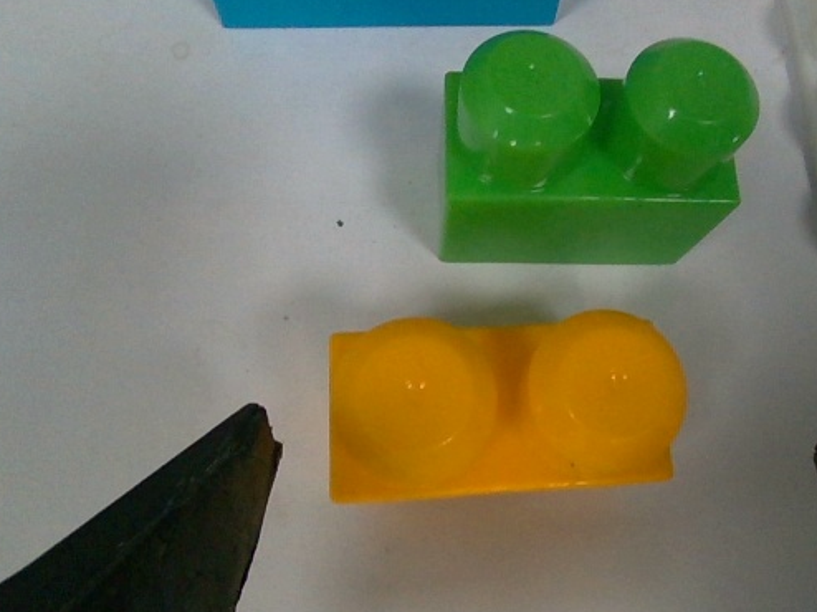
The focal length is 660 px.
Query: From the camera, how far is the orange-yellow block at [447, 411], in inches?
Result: Its depth is about 3.9 inches.
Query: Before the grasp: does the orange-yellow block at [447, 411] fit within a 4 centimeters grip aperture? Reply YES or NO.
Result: YES
